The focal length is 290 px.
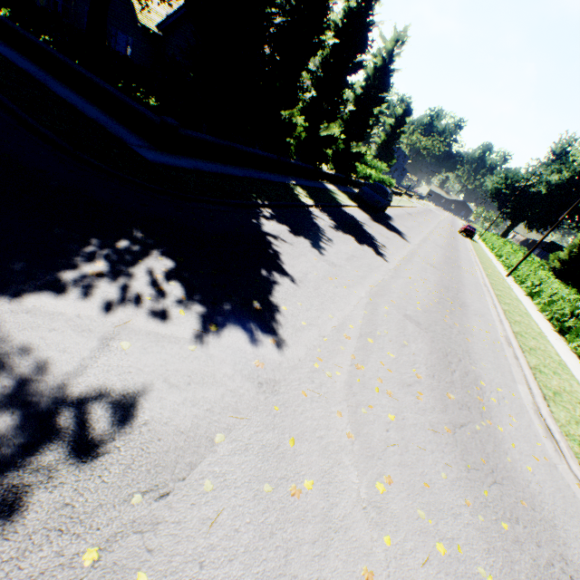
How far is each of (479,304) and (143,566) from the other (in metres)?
13.3

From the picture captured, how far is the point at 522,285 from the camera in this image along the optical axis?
20828 millimetres

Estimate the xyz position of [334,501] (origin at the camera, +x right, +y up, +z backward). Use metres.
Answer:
(0.42, -1.98, -2.71)

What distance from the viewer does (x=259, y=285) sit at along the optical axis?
17.3 ft

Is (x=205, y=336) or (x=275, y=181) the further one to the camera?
(x=275, y=181)

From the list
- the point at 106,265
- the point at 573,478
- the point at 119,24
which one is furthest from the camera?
the point at 119,24

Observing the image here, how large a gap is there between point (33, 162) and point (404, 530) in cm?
776

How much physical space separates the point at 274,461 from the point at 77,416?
174cm

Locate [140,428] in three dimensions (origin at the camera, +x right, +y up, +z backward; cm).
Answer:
(-129, -119, -249)

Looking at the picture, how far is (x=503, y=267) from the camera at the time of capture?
90.1ft

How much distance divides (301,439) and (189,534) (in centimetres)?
132

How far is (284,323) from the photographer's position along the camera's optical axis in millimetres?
4672

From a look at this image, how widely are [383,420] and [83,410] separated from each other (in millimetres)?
3388

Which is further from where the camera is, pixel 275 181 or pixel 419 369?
pixel 275 181

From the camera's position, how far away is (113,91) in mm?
9773

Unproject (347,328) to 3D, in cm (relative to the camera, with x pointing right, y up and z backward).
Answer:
(108, -72, -543)

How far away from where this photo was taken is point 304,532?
2400 mm

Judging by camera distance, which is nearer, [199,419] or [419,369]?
[199,419]

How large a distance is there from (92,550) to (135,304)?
2.40 meters

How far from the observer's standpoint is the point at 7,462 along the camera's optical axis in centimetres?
196

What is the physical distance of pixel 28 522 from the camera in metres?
1.79

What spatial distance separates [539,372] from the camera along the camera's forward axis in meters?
7.97

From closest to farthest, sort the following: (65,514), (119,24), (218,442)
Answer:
(65,514)
(218,442)
(119,24)
